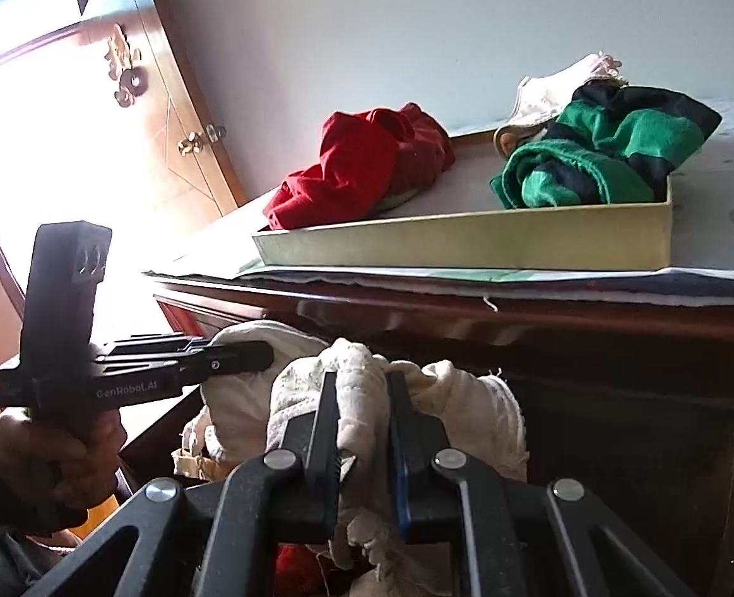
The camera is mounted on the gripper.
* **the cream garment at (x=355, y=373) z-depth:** 11.0 centimetres
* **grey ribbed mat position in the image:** No grey ribbed mat visible
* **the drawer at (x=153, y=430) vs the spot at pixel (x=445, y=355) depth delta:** 9.3 centimetres
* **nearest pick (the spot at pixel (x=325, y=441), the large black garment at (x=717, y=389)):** Can't see any large black garment
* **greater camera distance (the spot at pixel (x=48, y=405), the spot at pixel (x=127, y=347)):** The spot at pixel (x=127, y=347)
